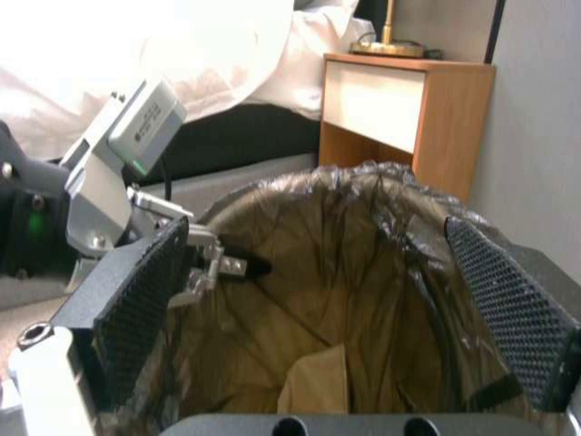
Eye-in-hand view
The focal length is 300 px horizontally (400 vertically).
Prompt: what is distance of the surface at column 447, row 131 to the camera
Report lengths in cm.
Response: 76.4

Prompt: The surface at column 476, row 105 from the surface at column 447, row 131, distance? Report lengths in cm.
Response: 12.7

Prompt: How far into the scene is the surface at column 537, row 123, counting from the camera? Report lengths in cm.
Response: 80.7

